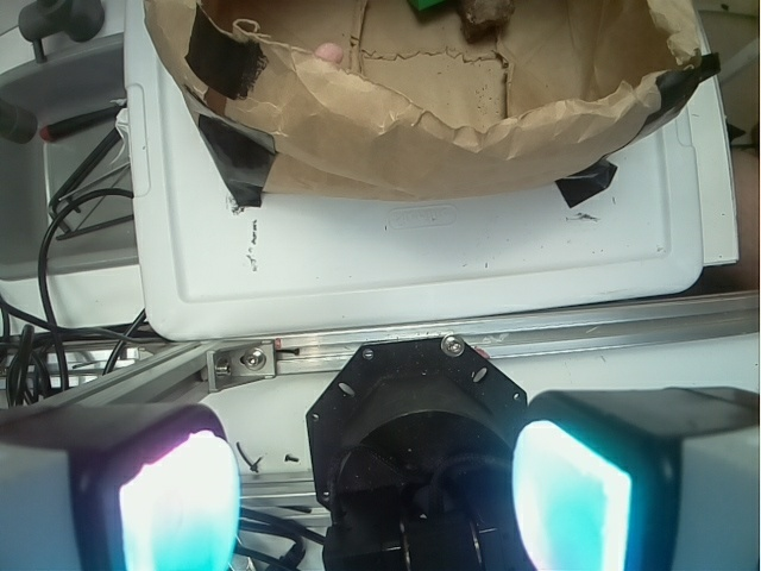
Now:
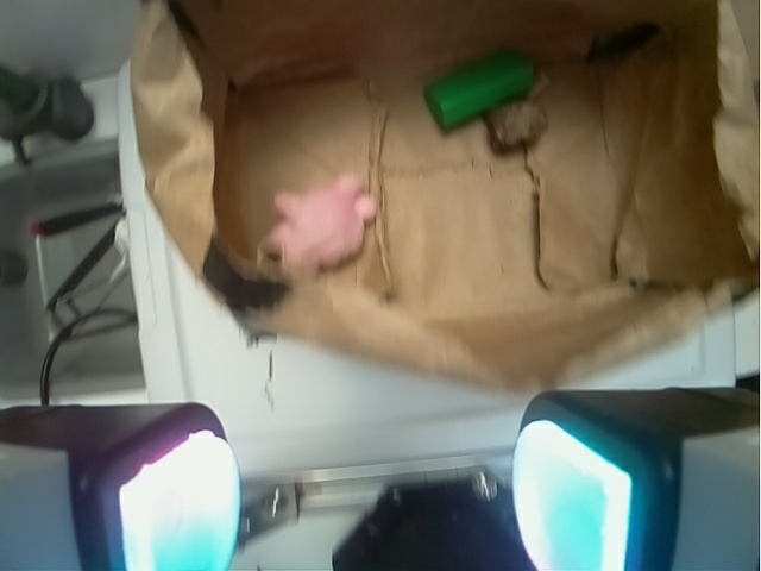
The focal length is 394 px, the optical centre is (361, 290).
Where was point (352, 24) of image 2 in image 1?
out of view
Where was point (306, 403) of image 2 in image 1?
[286, 268]
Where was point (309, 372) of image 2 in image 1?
[291, 238]
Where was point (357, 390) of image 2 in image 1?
[335, 256]
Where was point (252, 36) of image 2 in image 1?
out of view
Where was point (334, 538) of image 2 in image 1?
[308, 404]
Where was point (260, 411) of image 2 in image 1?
[244, 274]
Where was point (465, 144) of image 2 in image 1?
[440, 33]
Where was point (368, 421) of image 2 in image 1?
[344, 286]
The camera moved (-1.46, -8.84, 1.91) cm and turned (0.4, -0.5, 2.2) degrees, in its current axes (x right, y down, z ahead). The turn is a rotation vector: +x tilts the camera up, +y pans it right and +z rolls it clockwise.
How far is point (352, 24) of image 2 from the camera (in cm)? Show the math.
Same point in image 1: out of view, so can't triangulate
Depth ≈ 21.2 cm
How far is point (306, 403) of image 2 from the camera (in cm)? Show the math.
Same point in image 1: (286, 268)
Lens distortion: small
With the camera's turn undone = (286, 268) rotated by (-0.4, 0.5, -2.2) degrees = (289, 274)
Shift in y = 274 - 403 = -129 px
Pixels from centre = 274 - 290 = -16 px
Depth = (focal length * move down - pixels from centre * move ahead) / shift = (394 * (-8.84) - (-16) * 1.91) / (-129) = (-3482.96 - (-30.56)) / (-129) = -3452.4 / (-129) = 26.8 cm
